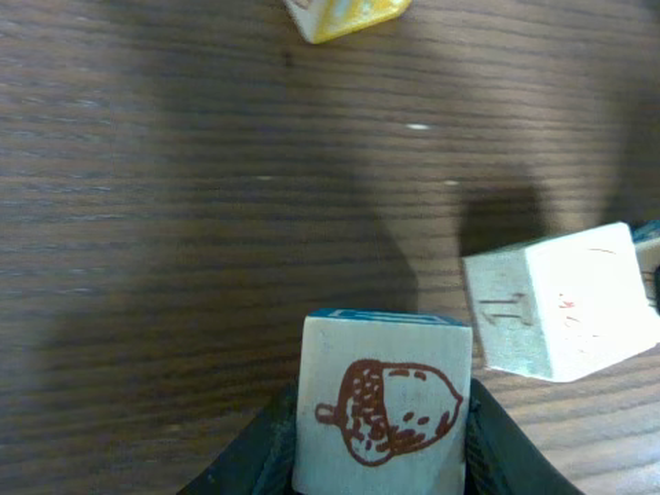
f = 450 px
1. How long would a straight line from the spot at (270, 63) to the spot at (62, 131) be in centimetres? A rough figure will do. Use a full sentence.
The estimated distance from the spot at (62, 131) to the spot at (270, 63) is 5 centimeters.
2. How long would a straight line from the spot at (635, 54) to the spot at (656, 72) be in centimetres? A rough figure will do. Use a full sentence.
The estimated distance from the spot at (656, 72) to the spot at (635, 54) is 1 centimeter.
3. How long would a straight line from the spot at (292, 356) to the spot at (160, 198) be in centimetres? A rough figure will do. Use a full sentence.
The estimated distance from the spot at (160, 198) to the spot at (292, 356) is 5 centimeters.
4. When you look at this picture and think about how far things are from the camera, which would you say is nearer, the spot at (62, 131) or the spot at (635, 54)? Use a full sentence.
Between the spot at (62, 131) and the spot at (635, 54), the one closer to the camera is the spot at (62, 131).
